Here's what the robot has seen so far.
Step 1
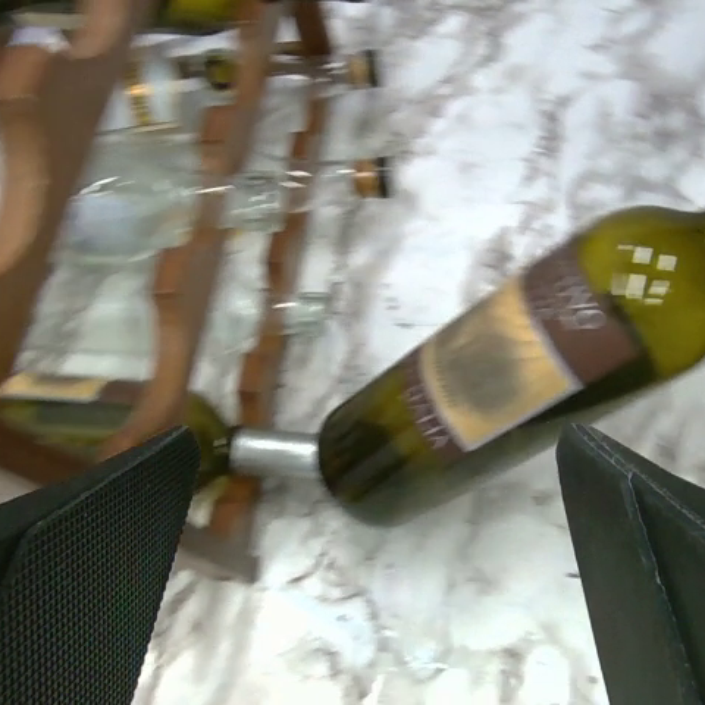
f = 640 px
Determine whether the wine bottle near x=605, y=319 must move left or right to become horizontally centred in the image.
left
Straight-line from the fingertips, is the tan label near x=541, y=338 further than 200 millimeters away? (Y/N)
N
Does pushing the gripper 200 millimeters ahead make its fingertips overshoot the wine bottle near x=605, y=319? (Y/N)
Y
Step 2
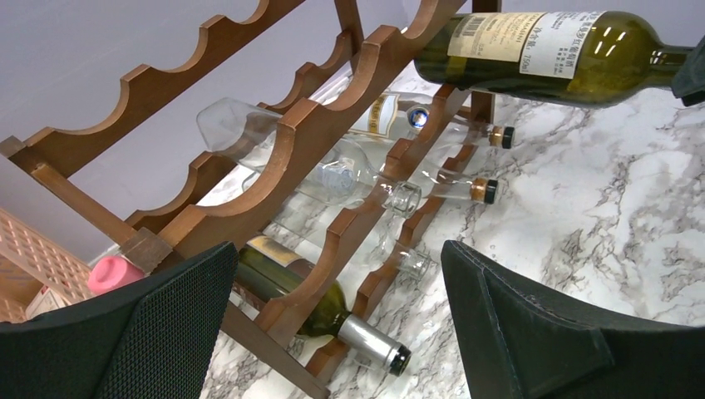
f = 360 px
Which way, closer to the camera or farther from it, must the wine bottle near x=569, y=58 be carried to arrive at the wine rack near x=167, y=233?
closer
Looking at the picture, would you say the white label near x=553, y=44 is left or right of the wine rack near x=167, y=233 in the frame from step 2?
right
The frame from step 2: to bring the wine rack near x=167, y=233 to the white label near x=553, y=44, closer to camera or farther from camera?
farther
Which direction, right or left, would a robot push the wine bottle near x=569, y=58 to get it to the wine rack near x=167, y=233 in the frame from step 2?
left
